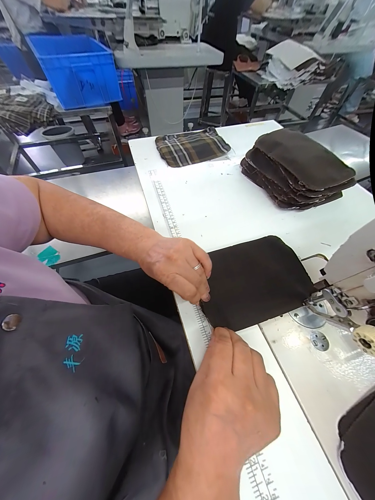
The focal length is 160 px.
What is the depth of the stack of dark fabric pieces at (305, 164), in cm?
37.2
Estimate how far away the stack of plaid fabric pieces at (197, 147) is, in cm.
47.8
